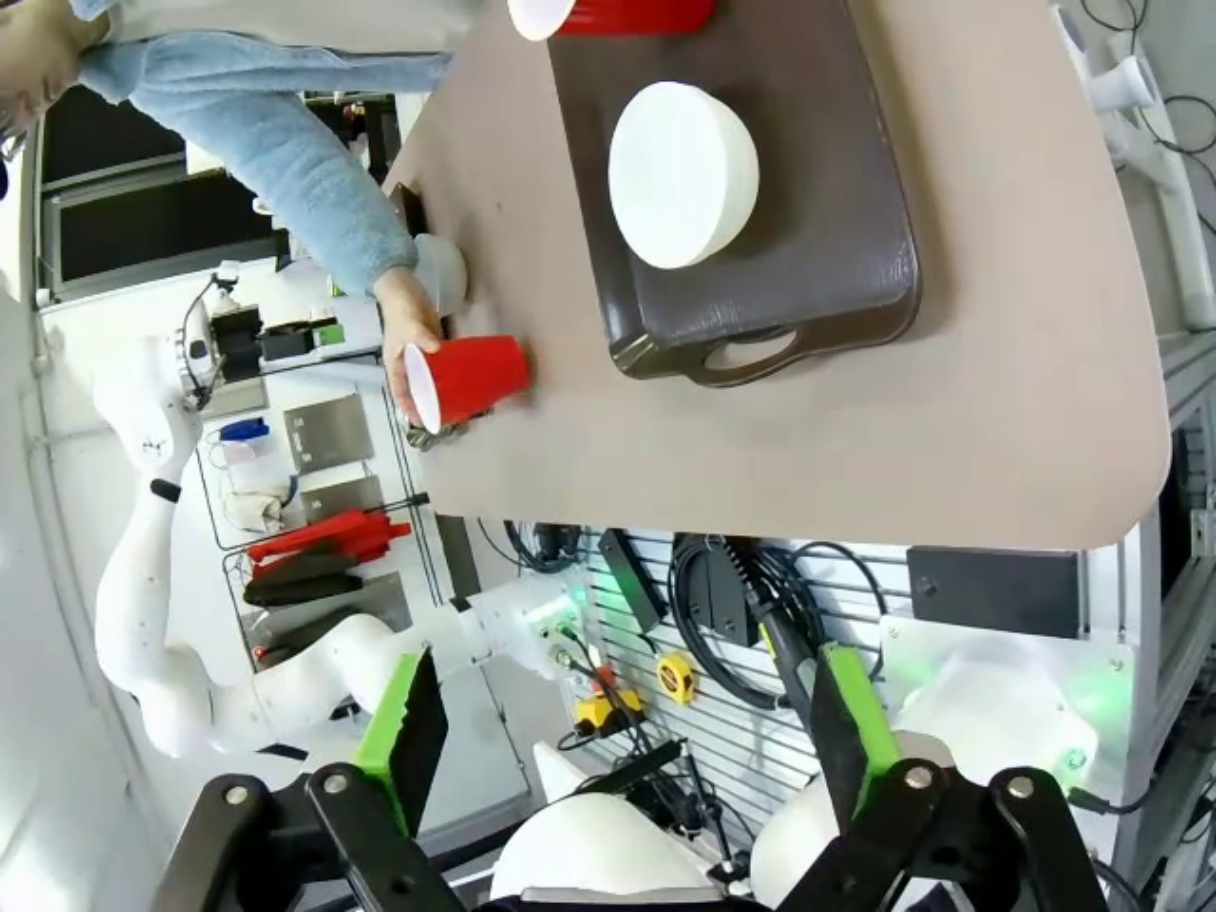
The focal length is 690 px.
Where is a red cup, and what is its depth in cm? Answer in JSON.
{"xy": [458, 380], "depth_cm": 65.6}
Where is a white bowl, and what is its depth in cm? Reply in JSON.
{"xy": [686, 162], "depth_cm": 35.7}
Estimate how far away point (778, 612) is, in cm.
65.5
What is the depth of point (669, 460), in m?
0.554
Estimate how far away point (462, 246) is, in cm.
82.1
